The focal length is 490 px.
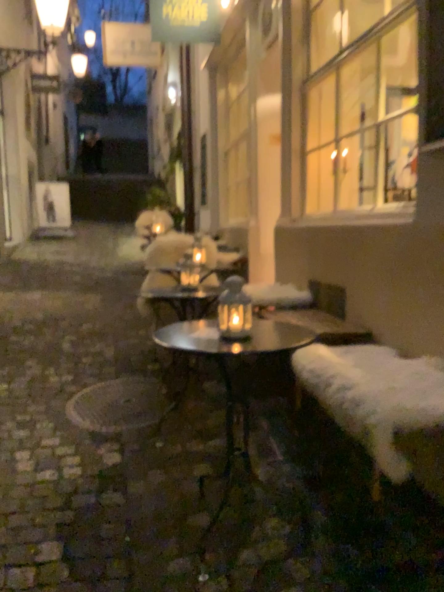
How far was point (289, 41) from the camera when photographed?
372cm

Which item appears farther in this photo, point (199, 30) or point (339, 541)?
point (199, 30)

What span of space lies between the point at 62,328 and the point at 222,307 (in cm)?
274

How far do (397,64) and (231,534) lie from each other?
2.25 meters

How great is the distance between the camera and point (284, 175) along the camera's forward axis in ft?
12.3

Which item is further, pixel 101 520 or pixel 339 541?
pixel 101 520

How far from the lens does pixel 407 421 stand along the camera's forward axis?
149 centimetres

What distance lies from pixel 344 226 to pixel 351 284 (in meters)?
0.32

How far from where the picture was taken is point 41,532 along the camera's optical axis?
1793 mm

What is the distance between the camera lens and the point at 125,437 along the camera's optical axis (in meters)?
2.48

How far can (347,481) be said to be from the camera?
2.05 m

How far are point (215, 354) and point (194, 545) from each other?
72 cm

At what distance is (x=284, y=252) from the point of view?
12.0 ft

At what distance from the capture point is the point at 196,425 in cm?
258

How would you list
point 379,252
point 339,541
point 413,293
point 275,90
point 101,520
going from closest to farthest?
point 339,541 → point 101,520 → point 413,293 → point 379,252 → point 275,90

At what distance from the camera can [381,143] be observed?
257cm

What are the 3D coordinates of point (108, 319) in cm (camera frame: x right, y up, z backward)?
(-98, -26, -431)

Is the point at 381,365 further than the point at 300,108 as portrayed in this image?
No

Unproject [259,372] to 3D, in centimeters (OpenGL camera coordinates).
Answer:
(24, -52, -313)

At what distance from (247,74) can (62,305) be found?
2.92 meters

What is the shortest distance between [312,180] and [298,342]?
227 cm

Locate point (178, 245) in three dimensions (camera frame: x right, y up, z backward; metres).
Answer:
(-0.31, 0.32, -3.57)

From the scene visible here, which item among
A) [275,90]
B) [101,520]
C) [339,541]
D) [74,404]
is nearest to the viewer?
[339,541]
